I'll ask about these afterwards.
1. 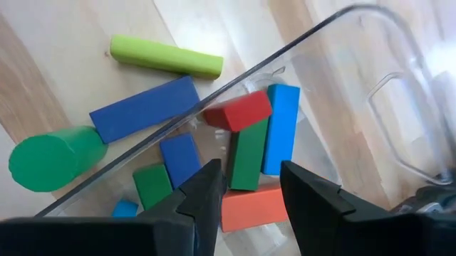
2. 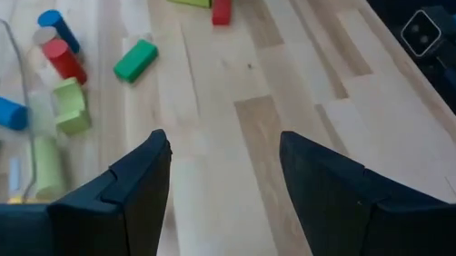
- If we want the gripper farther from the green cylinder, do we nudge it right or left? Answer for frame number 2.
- right
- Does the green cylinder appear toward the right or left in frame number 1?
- left
